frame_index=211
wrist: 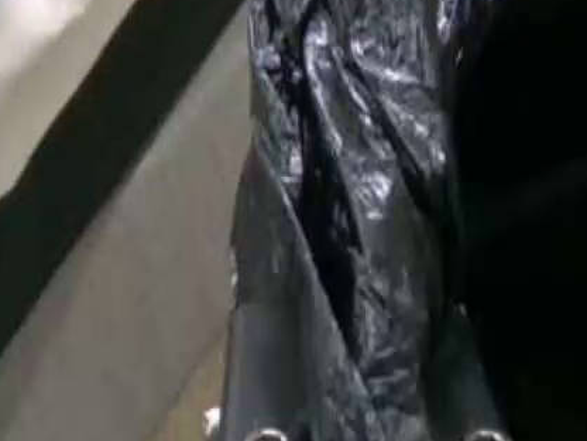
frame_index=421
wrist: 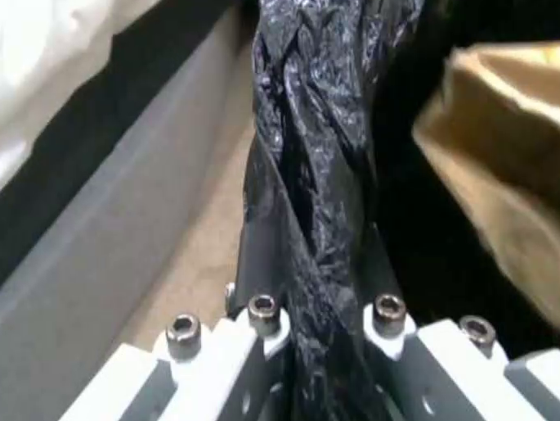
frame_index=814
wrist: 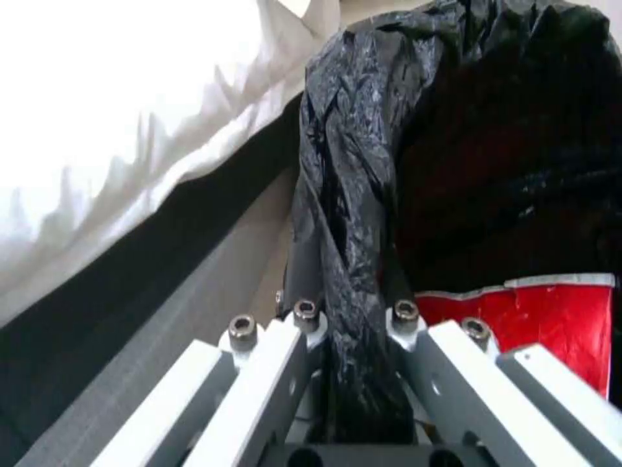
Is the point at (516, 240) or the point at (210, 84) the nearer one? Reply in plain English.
The point at (516, 240) sits closer.
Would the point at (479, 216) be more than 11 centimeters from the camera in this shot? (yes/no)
Yes.
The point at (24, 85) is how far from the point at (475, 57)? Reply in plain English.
31.7 centimeters or so.
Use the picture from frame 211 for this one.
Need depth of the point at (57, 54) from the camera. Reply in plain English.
It's about 30.8 centimeters away.
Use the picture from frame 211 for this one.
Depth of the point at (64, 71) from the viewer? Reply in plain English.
That's 32.4 centimeters.
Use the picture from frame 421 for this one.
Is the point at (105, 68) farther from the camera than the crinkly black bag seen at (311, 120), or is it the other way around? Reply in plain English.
I think the point at (105, 68).
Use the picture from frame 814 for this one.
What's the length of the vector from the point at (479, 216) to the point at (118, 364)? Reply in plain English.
The distance is about 41.2 centimeters.
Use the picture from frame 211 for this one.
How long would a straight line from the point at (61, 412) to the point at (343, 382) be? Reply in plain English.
About 34.0 centimeters, straight-line.
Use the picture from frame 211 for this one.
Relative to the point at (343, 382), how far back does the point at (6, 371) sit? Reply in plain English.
Close to 24.9 centimeters.
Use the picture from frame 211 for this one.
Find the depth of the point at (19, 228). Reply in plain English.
34.5 centimeters from the camera.
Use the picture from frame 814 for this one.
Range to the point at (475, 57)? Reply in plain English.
Somewhere near 13.7 centimeters.
